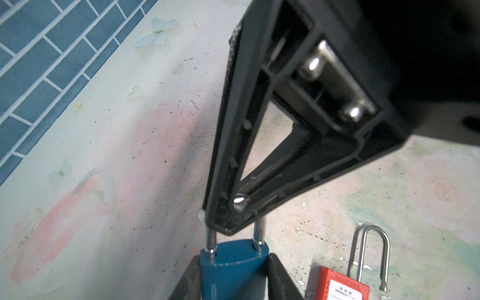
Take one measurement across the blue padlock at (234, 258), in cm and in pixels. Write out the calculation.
Actual size ~ 3.5 cm
Opposite edges: (199, 258), (267, 258)
Size in pixels = 267 - 199 = 68 px
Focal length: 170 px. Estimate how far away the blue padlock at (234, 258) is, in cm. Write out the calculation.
Depth = focal length * actual size / size in pixels = 170 * 3.5 / 68 = 8.8 cm
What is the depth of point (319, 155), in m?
0.07
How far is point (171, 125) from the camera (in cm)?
30.3
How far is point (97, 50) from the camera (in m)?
0.42
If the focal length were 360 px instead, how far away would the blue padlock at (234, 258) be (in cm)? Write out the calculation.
Depth = focal length * actual size / size in pixels = 360 * 3.5 / 68 = 18.5 cm
